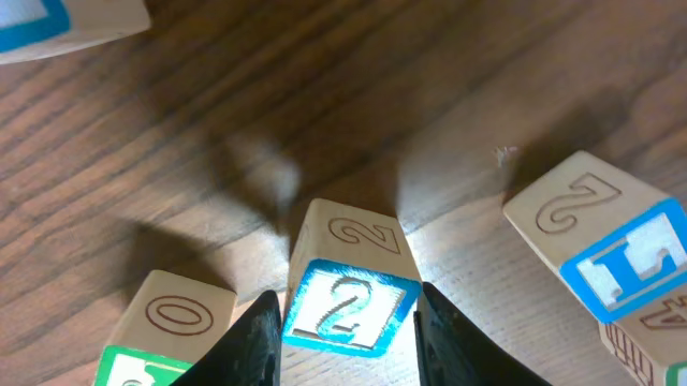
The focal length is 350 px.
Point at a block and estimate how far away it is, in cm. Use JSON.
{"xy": [354, 275], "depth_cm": 8.5}
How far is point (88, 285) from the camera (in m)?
0.117
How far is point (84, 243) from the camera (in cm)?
11.0
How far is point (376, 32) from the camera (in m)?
0.088
